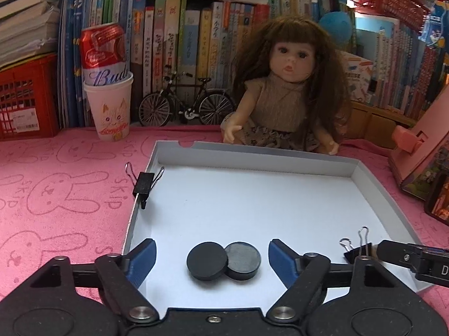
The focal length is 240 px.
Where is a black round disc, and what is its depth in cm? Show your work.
Position in the image: (207, 260)
Endpoints: (189, 271), (225, 251)
Apparent size = sqrt((225 - 189)^2 + (271 - 251)^2) = 41 px
True size ≈ 3.3 cm
Distance from the camera = focal length * true size / apparent size = 240 * 3.3 / 41 = 19.3 cm
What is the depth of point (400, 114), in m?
0.479
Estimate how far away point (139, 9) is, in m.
0.315
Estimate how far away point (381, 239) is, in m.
0.245
